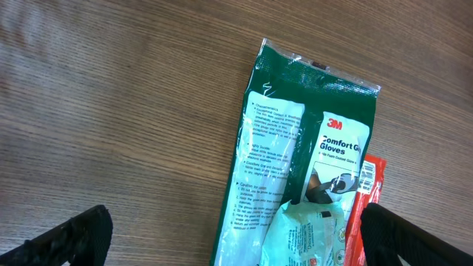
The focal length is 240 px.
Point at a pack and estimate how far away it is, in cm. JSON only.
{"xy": [309, 108], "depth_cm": 21.3}
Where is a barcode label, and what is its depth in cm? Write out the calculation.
Position in the image: (368, 168)
Edges: (364, 193), (369, 162)
Size in the image = √((369 - 364)² + (193 - 162)²) = 31 px
Actual size ≈ 3.1 cm
Depth = focal length × actual size / size in the image = 240 × 3.1 / 31 = 24.0 cm
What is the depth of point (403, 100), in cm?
25.9
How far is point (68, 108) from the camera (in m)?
0.176
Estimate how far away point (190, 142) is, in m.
0.200
